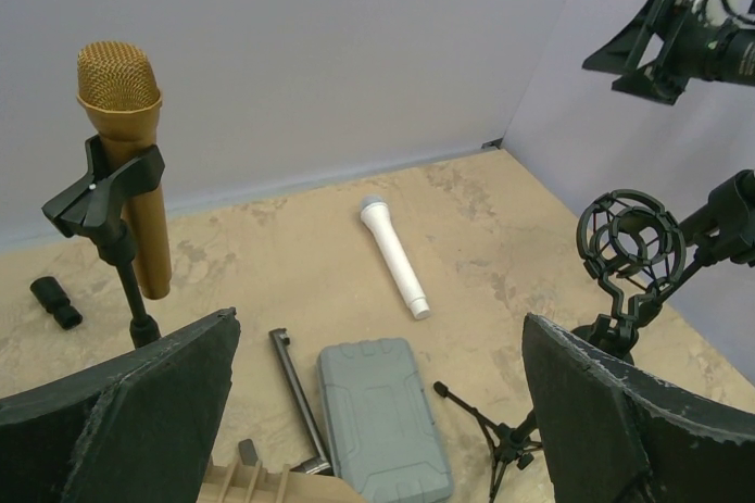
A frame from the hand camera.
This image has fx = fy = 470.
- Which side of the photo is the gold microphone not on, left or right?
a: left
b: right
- b
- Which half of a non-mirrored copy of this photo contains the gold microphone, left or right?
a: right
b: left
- b
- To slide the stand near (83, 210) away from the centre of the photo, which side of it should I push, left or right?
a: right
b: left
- a
